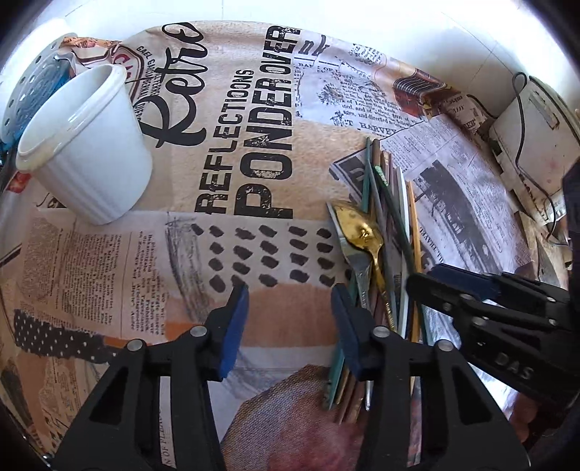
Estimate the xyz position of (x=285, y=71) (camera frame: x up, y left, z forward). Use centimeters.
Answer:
(21.3, 0.6, 23.8)

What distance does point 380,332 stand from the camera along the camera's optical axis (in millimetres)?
75

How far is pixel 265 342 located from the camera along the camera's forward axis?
12.4 cm

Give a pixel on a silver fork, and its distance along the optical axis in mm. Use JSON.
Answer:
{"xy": [357, 261], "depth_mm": 141}

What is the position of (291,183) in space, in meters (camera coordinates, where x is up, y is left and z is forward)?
(0.038, 0.000, 0.169)

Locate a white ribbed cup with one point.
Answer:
(86, 152)

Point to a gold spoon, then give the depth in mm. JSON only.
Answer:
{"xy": [360, 228], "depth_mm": 152}

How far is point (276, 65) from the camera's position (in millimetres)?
243

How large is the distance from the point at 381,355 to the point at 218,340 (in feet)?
0.20

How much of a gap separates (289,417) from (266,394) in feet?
0.08

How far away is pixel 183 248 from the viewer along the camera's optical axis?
5.39 inches

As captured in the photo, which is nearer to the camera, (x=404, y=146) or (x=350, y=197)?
(x=350, y=197)

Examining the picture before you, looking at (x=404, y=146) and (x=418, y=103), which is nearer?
(x=404, y=146)

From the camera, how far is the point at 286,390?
0.11m

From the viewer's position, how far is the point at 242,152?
0.17m

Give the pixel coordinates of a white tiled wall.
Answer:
(398, 21)

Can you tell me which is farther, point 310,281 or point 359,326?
point 310,281

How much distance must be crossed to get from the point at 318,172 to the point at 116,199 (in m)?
0.16

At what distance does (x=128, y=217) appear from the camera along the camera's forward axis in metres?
0.14

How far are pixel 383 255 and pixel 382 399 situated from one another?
0.11 metres

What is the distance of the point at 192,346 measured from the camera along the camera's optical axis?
0.07 meters

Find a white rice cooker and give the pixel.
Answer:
(536, 133)
